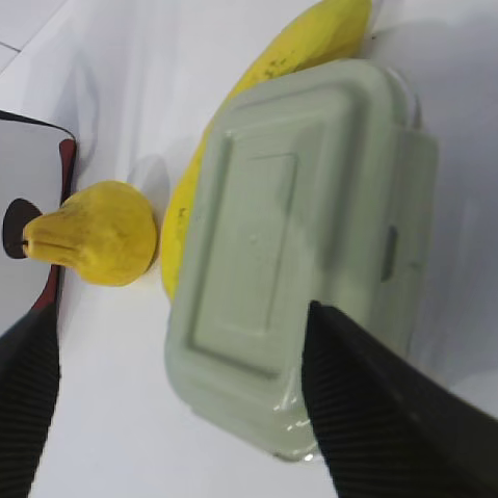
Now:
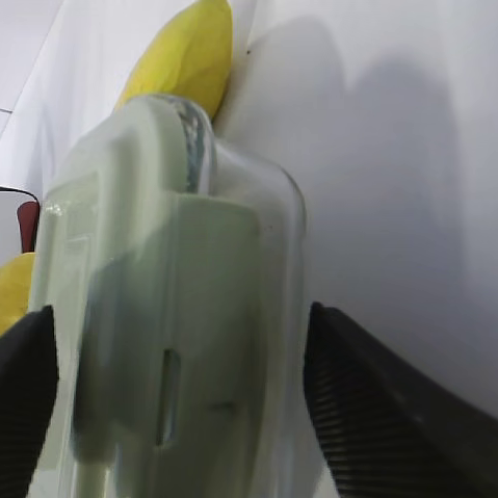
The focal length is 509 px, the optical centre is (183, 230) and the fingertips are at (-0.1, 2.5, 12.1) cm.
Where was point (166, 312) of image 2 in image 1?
[392, 203]
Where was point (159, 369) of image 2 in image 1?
[385, 238]
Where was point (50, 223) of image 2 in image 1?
[227, 147]
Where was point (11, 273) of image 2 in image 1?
[103, 194]
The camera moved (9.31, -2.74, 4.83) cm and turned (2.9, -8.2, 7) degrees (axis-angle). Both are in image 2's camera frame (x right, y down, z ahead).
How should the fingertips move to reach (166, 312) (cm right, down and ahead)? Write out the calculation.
In image 1: (392, 203)
Lens distortion: small
Without the rotation = (392, 203) rotated by (-2.9, 8.2, -7) degrees = (478, 196)
Parallax in x = 478 - 166 = 312 px
Pixels from centre = 478 - 183 = 295 px
Depth = (focal length * move right - pixels from centre * move ahead) / parallax = (509 * 9.31 - 295 * 4.83) / 312 = (4738.79 - 1424.85) / 312 = 3313.94 / 312 = 10.6 cm
Right of the camera = (x - centre x) * depth / focal length = (166 - 183) * 10.6 / 509 = -0.4 cm
Down from the camera = (y - centre y) * depth / focal length = (312 - 230) * 10.6 / 509 = 1.7 cm
From the fingertips = (right, down, depth) - fingertips = (-0.4, 1.7, 10.6) - (-0.1, 2.5, 12.1) = (-0.3, -0.8, -1.5) cm
Between the fingers? maybe
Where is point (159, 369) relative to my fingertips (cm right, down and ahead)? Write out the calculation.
In image 1: (385, 238)
Lens distortion: small
Without the rotation = (385, 238) rotated by (-2.9, 8.2, -7) degrees = (476, 234)
Parallax in x = 476 - 159 = 317 px
Pixels from centre = 476 - 183 = 293 px
Depth = (focal length * move right - pixels from centre * move ahead) / parallax = (509 * 9.31 - 293 * 4.83) / 317 = (4738.79 - 1415.19) / 317 = 3323.6 / 317 = 10.5 cm
Right of the camera = (x - centre x) * depth / focal length = (159 - 183) * 10.5 / 509 = -0.5 cm
Down from the camera = (y - centre y) * depth / focal length = (369 - 230) * 10.5 / 509 = 2.9 cm
From the fingertips = (right, down, depth) - fingertips = (-0.5, 2.9, 10.5) - (-0.1, 2.5, 12.1) = (-0.4, 0.4, -1.6) cm
Between the fingers? yes
